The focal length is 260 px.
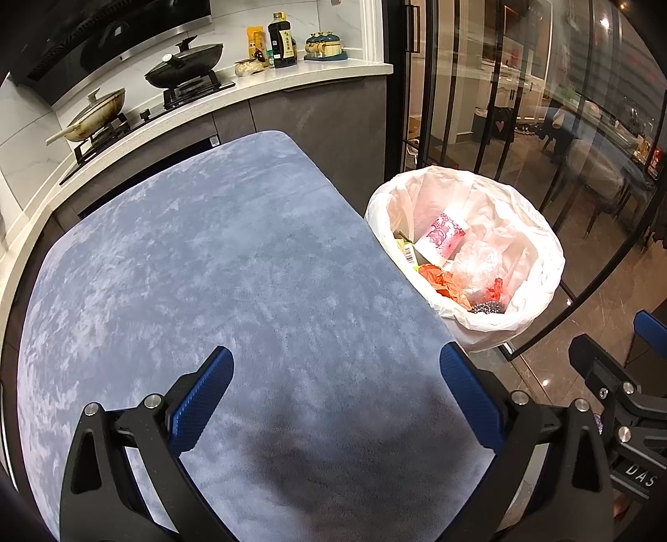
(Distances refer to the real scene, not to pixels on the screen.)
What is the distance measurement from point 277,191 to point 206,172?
6.59 inches

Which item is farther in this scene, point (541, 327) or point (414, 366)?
point (541, 327)

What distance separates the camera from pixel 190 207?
320 millimetres

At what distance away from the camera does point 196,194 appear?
34.0 cm

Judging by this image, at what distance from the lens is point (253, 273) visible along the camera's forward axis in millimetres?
241

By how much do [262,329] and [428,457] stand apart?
0.540 ft

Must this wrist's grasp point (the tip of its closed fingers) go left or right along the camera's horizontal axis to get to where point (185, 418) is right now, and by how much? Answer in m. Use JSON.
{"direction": "left", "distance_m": 0.048}

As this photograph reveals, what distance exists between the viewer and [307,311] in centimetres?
21.4

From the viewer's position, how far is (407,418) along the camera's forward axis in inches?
6.10

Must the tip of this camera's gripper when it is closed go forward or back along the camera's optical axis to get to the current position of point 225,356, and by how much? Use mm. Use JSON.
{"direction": "back", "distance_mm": 30}

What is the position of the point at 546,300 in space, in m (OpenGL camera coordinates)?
(0.235, -0.034, -0.210)

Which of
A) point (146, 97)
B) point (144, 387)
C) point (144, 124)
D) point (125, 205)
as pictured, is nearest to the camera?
point (144, 387)

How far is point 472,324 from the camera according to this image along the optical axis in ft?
0.661

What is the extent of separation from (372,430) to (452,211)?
344 mm

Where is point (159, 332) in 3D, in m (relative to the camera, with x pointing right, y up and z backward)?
(-0.170, -0.060, -0.203)

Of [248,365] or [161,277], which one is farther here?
[161,277]

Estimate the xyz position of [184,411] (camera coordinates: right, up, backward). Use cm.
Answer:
(-4.8, -4.5, -6.3)

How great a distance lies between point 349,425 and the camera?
0.509ft

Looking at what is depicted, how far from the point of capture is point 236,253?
258 mm

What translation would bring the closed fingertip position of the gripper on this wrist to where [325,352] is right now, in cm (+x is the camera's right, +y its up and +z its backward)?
(-0.7, -2.8, -6.0)

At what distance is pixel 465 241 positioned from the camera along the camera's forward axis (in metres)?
0.387

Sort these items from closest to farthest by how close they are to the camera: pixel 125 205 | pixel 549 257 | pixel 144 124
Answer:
pixel 549 257
pixel 125 205
pixel 144 124

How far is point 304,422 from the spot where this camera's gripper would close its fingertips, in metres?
0.080

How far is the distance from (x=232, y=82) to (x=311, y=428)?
955mm

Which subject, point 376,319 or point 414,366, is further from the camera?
point 376,319

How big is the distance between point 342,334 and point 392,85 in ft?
3.162

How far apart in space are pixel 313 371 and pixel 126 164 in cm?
82.5
